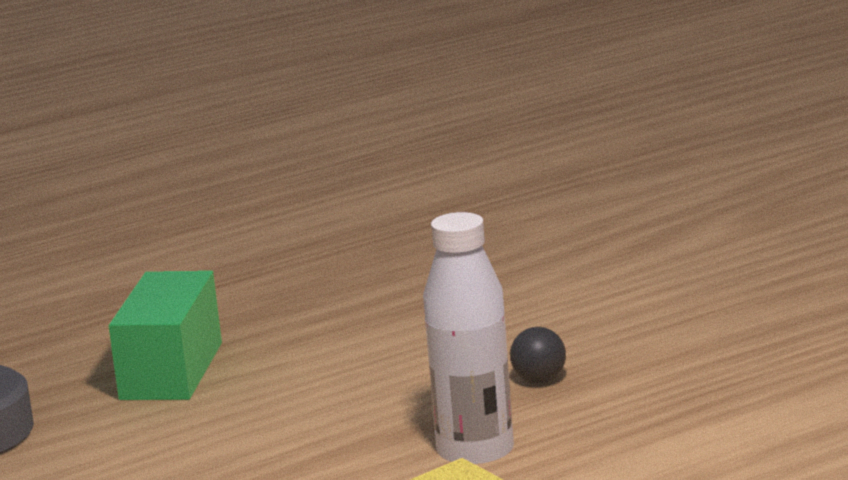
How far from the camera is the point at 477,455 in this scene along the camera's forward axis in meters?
1.341

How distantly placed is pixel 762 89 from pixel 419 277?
1.543ft

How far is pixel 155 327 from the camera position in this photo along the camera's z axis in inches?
56.72

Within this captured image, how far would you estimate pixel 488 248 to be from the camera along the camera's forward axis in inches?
65.32

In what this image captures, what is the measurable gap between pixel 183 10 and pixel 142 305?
0.915 meters

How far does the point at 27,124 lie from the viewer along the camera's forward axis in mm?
2024

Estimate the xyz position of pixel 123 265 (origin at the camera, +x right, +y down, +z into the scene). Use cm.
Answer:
(-22.4, 1.9, 168.6)

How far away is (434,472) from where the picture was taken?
4.114 feet

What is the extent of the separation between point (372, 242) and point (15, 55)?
0.681m

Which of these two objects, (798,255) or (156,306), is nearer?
(156,306)

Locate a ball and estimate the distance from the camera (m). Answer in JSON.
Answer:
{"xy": [537, 354], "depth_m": 1.418}

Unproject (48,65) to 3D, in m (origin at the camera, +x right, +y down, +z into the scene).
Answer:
(-0.364, -0.169, 2.192)

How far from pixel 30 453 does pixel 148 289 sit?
149 millimetres

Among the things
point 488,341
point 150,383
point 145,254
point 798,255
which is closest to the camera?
point 488,341

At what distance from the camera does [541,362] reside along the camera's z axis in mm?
1419

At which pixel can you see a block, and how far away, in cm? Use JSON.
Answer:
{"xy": [165, 335], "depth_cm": 144.2}

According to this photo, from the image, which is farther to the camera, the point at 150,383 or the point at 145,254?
the point at 145,254

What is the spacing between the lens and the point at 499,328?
52.05 inches

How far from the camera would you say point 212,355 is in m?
1.512
